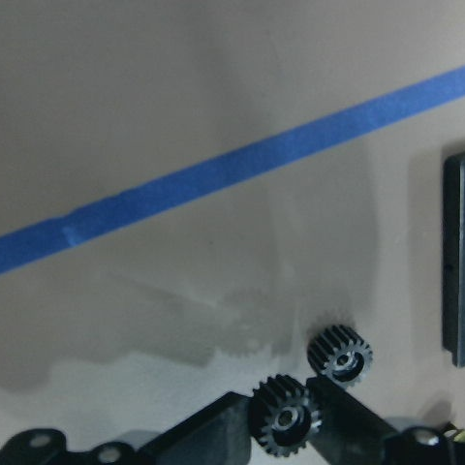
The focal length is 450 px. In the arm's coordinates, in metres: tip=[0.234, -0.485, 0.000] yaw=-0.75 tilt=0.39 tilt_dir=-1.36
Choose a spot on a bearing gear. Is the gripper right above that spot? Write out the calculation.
Bearing gear: at (286, 418)
Spot straight below the gripper: (269, 384)
Gap right in the picture ~ -0.007 m, ignoring height (the point only appears right of the landing spot because of the viewpoint)
Gap up in the picture ~ 0.014 m, ignoring height (the point only appears below the landing spot because of the viewpoint)
Picture right, in the arm's axes = (cos(yaw), sin(yaw)) = (cos(-0.75), sin(-0.75)) = (0.732, -0.682)
Picture up, in the arm's axes = (-sin(yaw), cos(yaw)) = (0.682, 0.732)
Move = gap right * picture right + gap up * picture up = -0.007 * (0.732, -0.682) + 0.014 * (0.682, 0.732) = (0.004, 0.015) m
New position = tip + move = (0.234, -0.485) + (0.004, 0.015) = (0.238, -0.470) m
Length of the move = sqrt(0.004**2 + 0.015**2) = 0.016 m
Lined up (within 0.02 m)? 0.016 < 0.02, so yes
